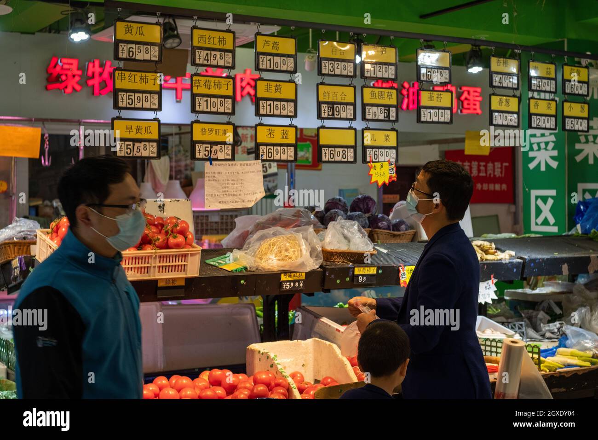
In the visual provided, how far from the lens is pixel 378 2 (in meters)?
6.60

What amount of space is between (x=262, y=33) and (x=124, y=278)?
408 cm

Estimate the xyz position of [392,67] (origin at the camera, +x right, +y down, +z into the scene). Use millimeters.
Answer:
(892, -1448, 5797)

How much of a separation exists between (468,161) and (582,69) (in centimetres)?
409

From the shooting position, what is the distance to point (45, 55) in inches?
254

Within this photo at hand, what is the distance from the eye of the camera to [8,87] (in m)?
6.36

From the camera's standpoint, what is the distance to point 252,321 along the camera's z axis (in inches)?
176

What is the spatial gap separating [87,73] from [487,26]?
465 centimetres

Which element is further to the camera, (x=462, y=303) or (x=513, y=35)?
(x=513, y=35)

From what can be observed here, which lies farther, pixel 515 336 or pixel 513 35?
pixel 513 35

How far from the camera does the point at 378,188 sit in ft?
33.4

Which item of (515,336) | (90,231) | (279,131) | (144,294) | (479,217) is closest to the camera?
(90,231)

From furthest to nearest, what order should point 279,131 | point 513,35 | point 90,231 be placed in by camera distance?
point 513,35 → point 279,131 → point 90,231

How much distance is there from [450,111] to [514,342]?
3410mm

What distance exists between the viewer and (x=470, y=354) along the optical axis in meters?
2.51

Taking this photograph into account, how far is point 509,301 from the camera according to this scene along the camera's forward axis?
20.3 ft

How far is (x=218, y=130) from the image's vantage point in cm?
520

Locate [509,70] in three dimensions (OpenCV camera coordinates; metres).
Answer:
(2.19, -1.56, 6.34)

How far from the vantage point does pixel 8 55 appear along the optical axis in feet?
20.8

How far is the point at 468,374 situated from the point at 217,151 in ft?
10.7

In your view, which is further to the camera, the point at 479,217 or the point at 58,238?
the point at 479,217

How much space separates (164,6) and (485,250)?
3.10 meters

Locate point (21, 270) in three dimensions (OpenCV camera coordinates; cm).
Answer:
(-177, 32, 388)
